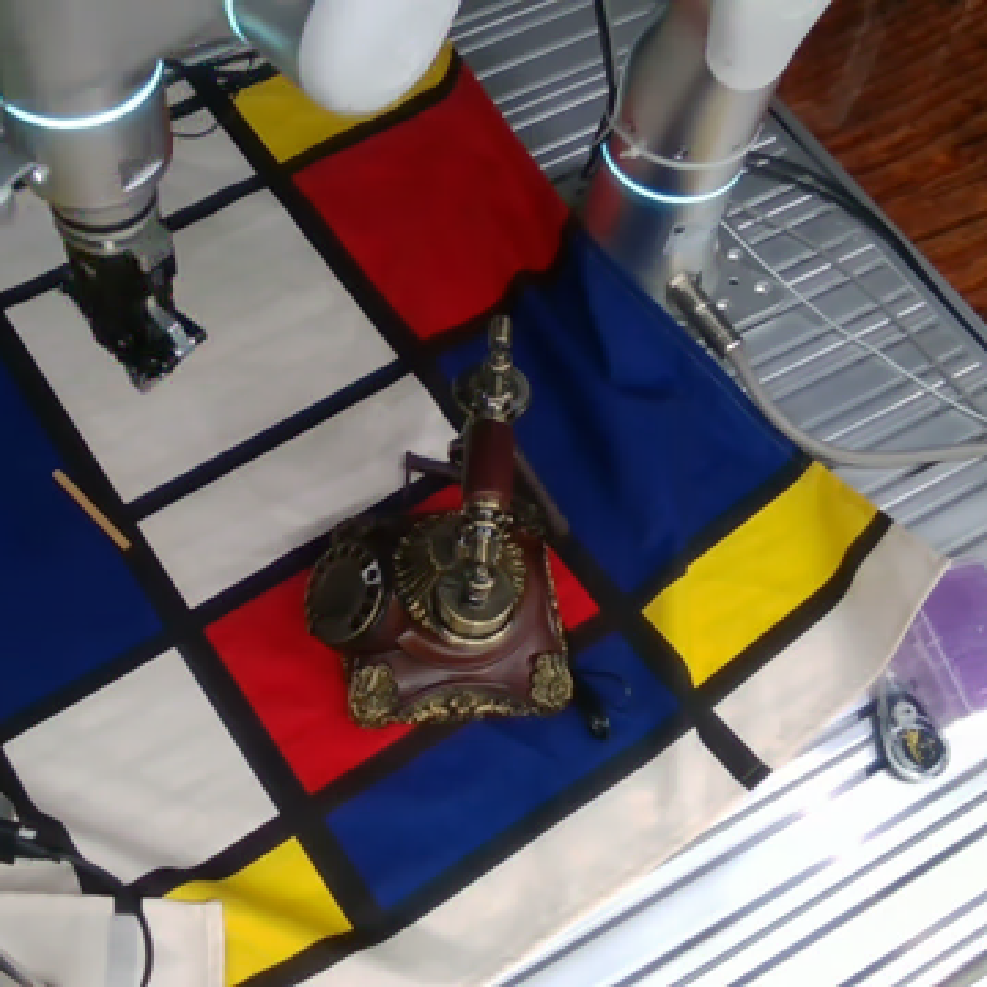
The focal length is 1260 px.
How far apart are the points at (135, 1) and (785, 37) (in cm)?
52.1
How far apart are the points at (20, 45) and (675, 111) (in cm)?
55.5
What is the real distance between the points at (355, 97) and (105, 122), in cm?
14.6
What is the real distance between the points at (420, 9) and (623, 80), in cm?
44.9
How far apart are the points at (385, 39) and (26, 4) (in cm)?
18.0
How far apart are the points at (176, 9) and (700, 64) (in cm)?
46.2
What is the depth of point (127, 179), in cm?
75.0
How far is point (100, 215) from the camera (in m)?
0.767
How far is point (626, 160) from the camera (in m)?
1.072
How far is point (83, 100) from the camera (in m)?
0.686
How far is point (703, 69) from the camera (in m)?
0.955
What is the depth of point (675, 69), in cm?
97.2
